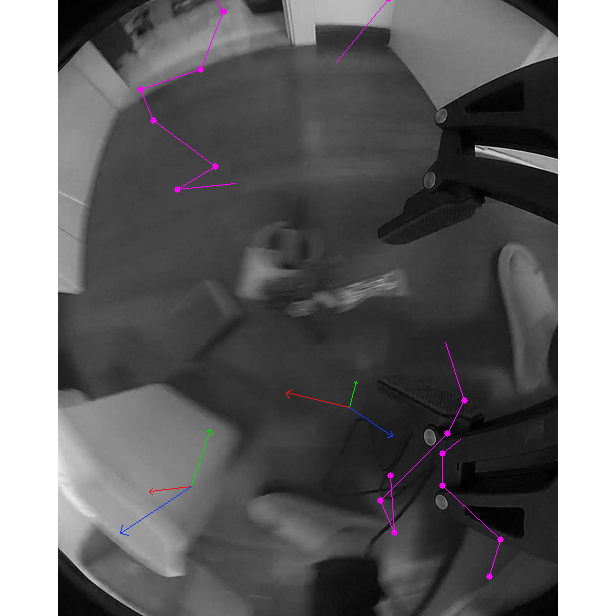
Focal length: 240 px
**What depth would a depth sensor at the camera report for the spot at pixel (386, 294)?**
37.5 cm.

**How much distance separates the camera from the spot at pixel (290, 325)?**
37.5 cm.

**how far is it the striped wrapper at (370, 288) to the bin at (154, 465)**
39.6 cm.

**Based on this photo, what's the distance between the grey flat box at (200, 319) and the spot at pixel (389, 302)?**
30.9 cm.

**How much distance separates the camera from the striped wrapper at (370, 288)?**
37.3 cm.

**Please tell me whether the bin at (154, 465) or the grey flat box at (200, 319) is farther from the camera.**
The grey flat box.

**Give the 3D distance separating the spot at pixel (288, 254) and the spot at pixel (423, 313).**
23.8 cm.

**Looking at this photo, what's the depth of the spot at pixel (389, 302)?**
37.5 cm.

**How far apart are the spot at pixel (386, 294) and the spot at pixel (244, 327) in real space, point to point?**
23.7 cm.

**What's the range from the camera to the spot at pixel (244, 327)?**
37.5 cm.

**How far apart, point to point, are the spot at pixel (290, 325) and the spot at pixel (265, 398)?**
13.0 cm.

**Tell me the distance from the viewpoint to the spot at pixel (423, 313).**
37.4 cm.

